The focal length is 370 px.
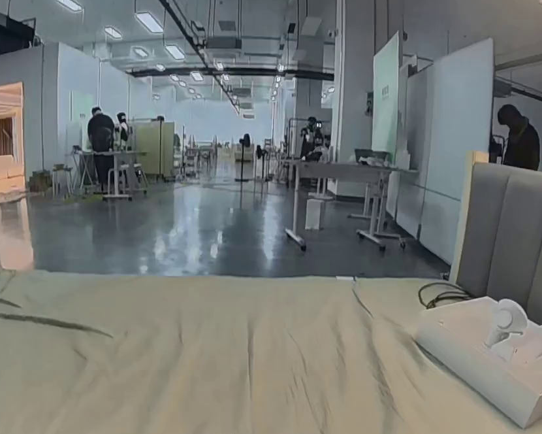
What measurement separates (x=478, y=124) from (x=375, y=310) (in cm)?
230.6

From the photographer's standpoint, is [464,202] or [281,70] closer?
[464,202]

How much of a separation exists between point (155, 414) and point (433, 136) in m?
3.488

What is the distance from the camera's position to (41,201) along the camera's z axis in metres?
5.198

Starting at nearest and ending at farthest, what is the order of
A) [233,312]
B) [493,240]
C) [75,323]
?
[75,323], [233,312], [493,240]

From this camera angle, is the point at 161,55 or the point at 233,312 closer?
the point at 233,312

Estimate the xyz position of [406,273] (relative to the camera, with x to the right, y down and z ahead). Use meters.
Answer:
(1.035, 0.398, 2.706)

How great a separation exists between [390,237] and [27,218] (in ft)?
14.125

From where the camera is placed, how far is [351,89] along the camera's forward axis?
571.8 cm

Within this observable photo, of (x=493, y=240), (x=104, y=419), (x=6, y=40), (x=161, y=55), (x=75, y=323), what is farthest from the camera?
(x=161, y=55)

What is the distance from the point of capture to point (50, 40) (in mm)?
6253

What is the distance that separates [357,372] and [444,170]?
2.922 metres

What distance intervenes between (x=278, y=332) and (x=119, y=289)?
16.22 inches

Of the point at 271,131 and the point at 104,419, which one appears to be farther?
the point at 271,131

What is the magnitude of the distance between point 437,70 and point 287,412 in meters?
3.582

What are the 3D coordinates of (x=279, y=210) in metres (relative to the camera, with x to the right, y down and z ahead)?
(0.106, -0.083, 4.815)

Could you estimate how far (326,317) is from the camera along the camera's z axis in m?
0.754

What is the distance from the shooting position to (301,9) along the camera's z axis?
21.947 ft

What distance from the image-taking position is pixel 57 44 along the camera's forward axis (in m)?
5.945

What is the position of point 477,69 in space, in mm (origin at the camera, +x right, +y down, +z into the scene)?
(1550, -1156, 2448)

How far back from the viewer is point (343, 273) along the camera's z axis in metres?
2.619

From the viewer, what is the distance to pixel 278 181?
680.9 cm

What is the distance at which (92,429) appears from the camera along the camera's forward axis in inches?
14.54
